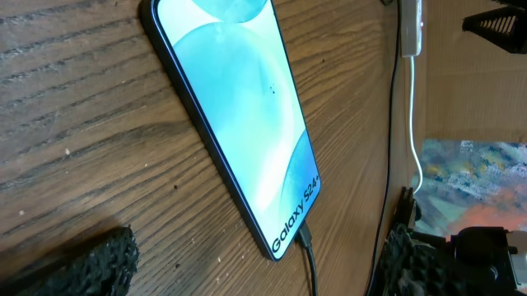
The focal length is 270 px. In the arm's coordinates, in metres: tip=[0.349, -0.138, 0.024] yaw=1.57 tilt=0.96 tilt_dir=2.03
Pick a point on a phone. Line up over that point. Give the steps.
Phone: at (216, 40)
Going straight down, the gripper lands at: (190, 218)
Offset right in the image ≈ 0.008 m
Offset up in the image ≈ 0.078 m
Image right, in the arm's axes = (cos(yaw), sin(yaw)) = (cos(1.57), sin(1.57)) = (0.001, 1.000)
Image up, in the arm's axes = (-sin(yaw), cos(yaw)) = (-1.000, 0.001)
Move = offset right · image right + offset up · image up = 0.008 · (0.001, 1.000) + 0.078 · (-1.000, 0.001) = (-0.078, 0.008) m
Target = tip + move = (0.349, -0.138) + (-0.078, 0.008) = (0.271, -0.130) m
Length of the move = √((-0.078)² + 0.008²) = 0.078 m
Already lined up (within 0.02 m)? 0.078 ≥ 0.02, so no
